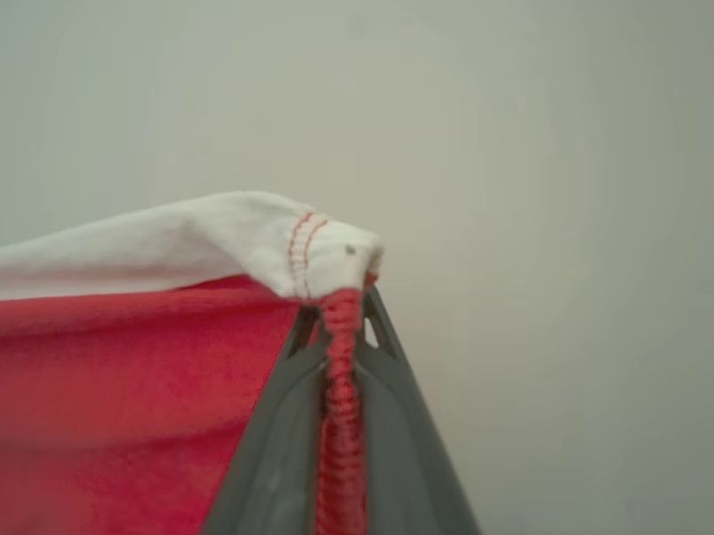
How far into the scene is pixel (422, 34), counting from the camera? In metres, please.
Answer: 0.329
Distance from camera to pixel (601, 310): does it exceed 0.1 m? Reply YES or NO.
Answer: YES.
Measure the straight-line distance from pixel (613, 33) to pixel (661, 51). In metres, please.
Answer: 0.032
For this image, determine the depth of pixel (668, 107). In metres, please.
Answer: 0.291
